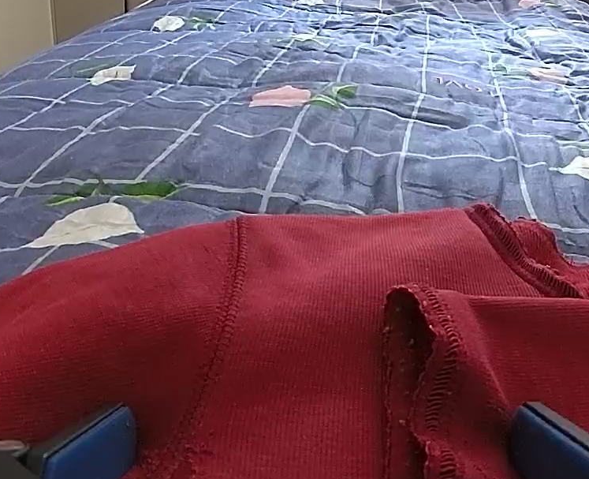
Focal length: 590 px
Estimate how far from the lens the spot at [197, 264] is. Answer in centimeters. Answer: Its depth is about 19.5 cm.
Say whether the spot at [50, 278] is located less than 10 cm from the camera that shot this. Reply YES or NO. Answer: NO
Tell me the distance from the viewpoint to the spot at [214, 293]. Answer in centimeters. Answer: 17.6 cm or so.
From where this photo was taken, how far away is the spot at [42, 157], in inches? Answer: The camera is 12.5 in from the spot at [42, 157].
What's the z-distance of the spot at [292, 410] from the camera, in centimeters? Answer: About 14.4 cm.
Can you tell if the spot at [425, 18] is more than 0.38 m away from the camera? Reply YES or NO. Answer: YES
